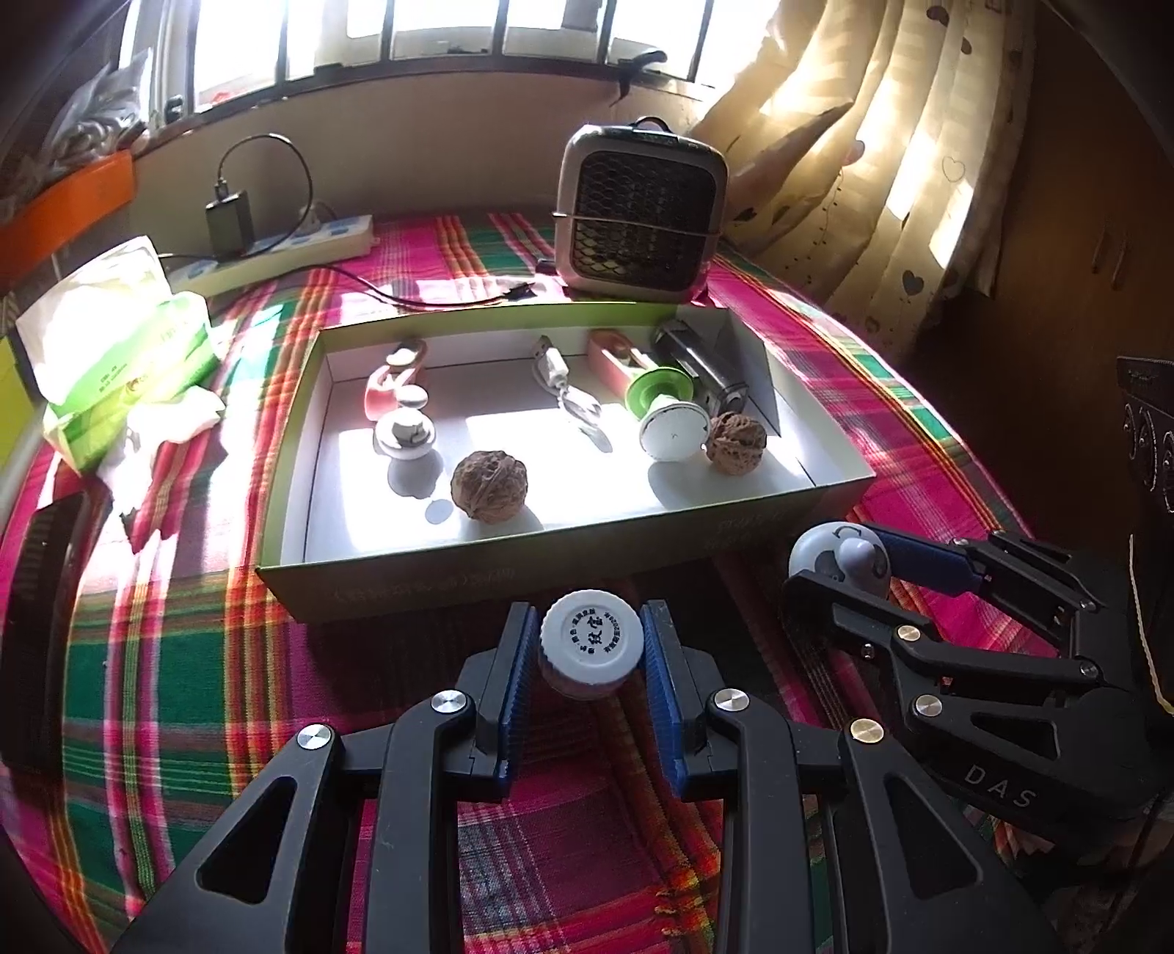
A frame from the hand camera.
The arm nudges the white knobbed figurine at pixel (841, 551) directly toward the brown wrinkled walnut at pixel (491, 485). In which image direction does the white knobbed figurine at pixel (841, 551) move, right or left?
left
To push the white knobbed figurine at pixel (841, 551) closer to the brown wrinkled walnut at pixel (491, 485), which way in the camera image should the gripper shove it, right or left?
left
